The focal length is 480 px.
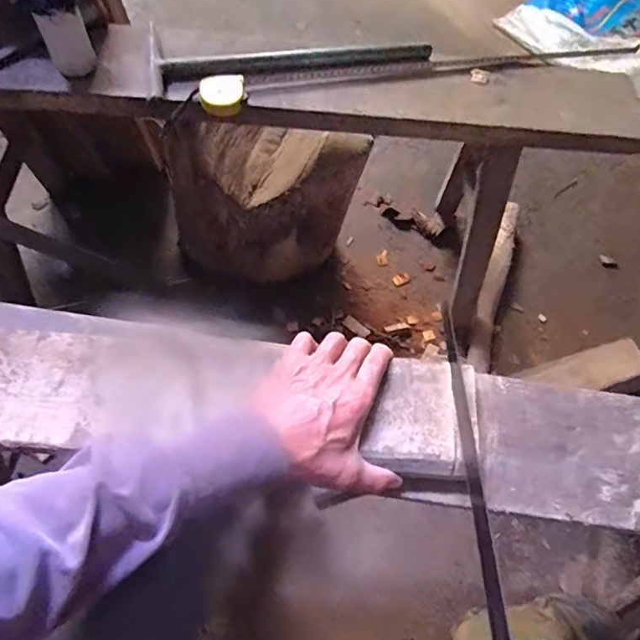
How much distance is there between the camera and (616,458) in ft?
1.525

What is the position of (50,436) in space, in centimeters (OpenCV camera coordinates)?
(-22.8, 9.8, 40.1)

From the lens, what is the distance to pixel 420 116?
0.678 metres

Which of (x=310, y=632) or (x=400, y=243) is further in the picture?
(x=400, y=243)

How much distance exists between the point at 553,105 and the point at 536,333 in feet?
1.728

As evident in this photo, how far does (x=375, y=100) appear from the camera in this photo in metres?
0.690

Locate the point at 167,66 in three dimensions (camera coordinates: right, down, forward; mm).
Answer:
(-206, -342, 645)

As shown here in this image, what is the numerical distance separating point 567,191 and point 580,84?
2.101 ft

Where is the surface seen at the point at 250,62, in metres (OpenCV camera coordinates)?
(-0.097, -0.361, 0.669)

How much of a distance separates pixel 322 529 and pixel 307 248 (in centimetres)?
53.0

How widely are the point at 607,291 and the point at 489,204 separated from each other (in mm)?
533

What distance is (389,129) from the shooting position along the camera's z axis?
68.8 cm

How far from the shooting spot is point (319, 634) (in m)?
0.793

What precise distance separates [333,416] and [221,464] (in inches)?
3.78

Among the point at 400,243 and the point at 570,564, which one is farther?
the point at 400,243

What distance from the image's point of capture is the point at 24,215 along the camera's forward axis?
117.1 cm

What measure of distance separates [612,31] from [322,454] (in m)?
1.820

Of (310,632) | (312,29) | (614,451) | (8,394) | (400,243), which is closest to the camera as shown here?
(8,394)

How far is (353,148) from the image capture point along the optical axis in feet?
2.539

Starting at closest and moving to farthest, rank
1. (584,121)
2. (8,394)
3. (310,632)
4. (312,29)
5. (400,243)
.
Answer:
(8,394), (584,121), (310,632), (400,243), (312,29)

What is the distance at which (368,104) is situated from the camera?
0.687 meters

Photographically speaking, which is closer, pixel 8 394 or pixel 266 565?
pixel 8 394

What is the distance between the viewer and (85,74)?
680mm
